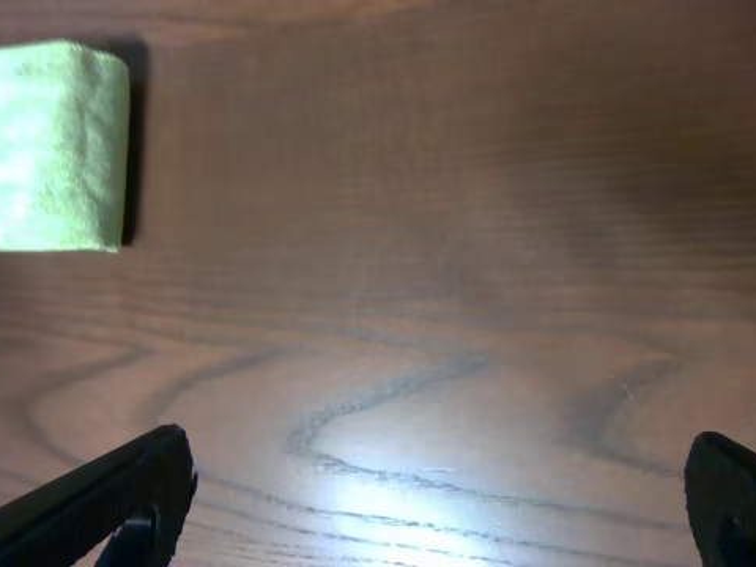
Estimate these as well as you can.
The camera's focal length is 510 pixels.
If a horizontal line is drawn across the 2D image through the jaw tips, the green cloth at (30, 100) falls above it.
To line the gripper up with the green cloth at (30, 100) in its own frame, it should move 22 cm left and 5 cm up.
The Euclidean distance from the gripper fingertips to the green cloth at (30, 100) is 31 cm.
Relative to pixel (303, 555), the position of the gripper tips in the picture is higher.
